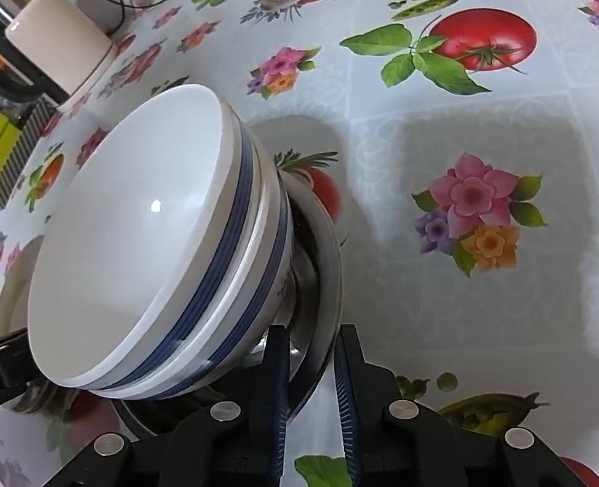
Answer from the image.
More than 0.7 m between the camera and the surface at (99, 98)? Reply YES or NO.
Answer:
NO.
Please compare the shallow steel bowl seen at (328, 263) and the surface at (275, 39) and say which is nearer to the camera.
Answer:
shallow steel bowl seen at (328, 263)
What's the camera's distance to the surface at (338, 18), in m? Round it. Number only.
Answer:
0.26
